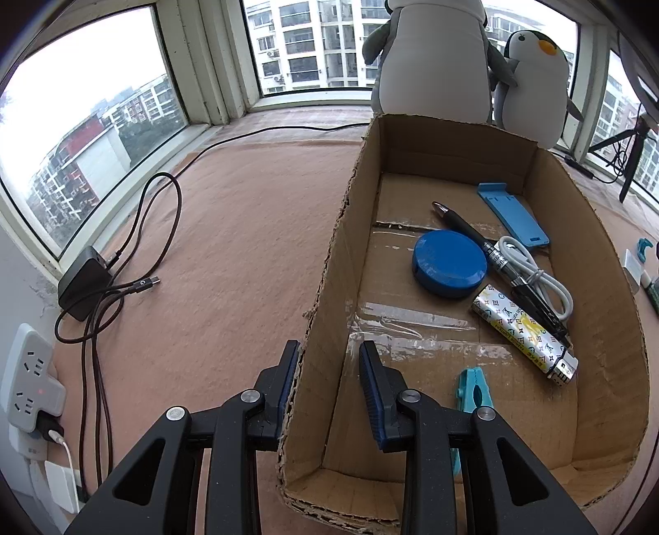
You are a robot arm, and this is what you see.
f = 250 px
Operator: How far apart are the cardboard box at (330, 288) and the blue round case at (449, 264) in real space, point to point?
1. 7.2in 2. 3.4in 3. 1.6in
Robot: 2
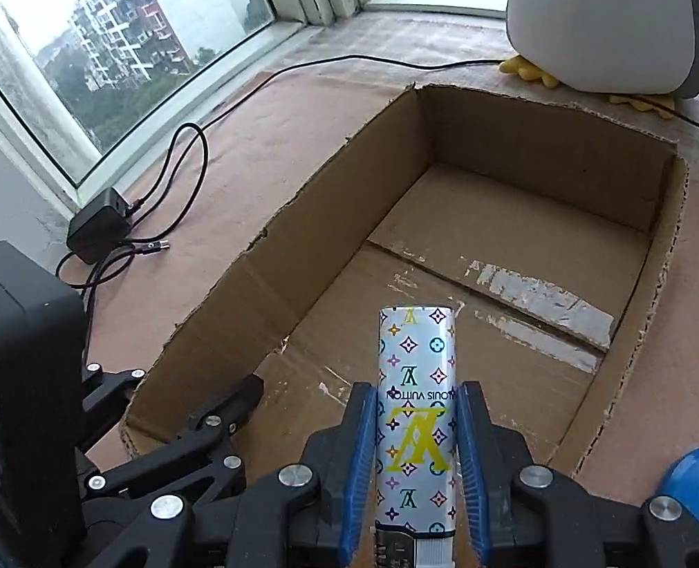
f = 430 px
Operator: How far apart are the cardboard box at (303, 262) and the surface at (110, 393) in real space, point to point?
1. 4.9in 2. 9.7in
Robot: 1
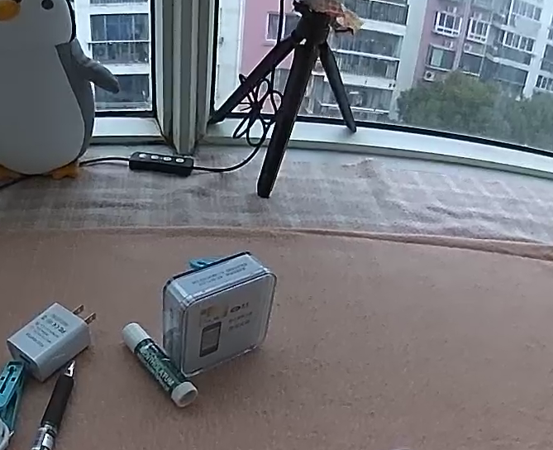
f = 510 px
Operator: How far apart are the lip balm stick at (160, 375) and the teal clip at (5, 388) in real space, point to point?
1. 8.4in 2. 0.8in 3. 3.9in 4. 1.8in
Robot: 3
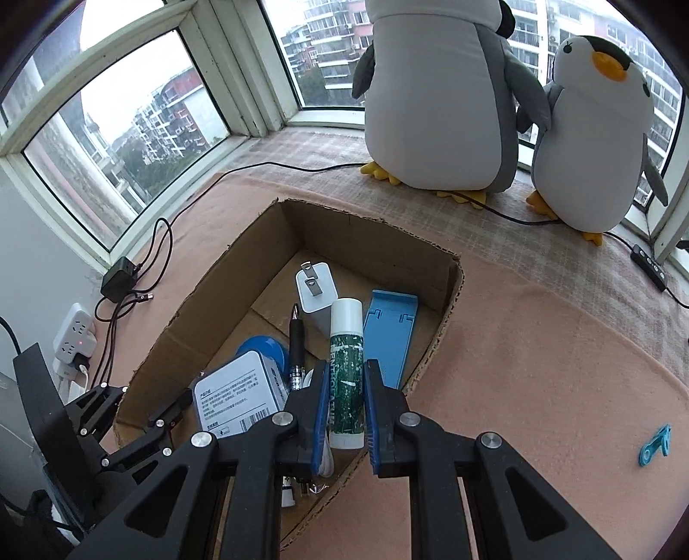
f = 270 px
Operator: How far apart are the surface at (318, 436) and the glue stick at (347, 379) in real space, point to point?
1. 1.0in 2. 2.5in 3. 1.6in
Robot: 3
